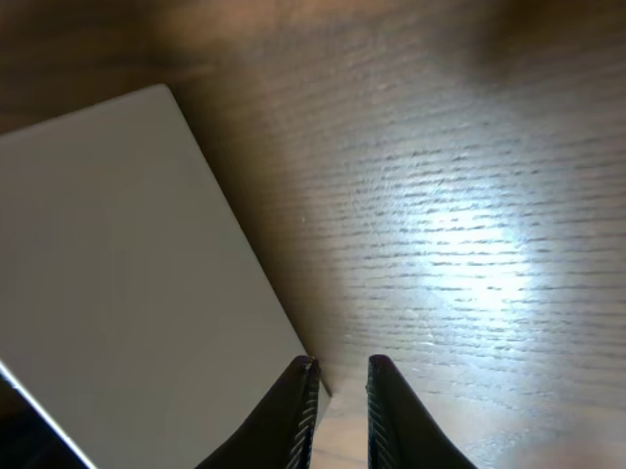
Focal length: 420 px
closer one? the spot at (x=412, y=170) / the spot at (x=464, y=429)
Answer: the spot at (x=412, y=170)
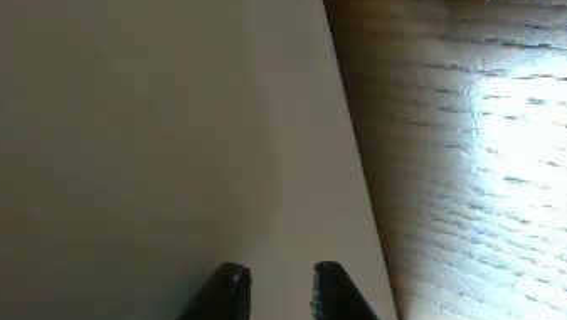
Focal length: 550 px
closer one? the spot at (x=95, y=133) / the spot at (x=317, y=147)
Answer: the spot at (x=95, y=133)
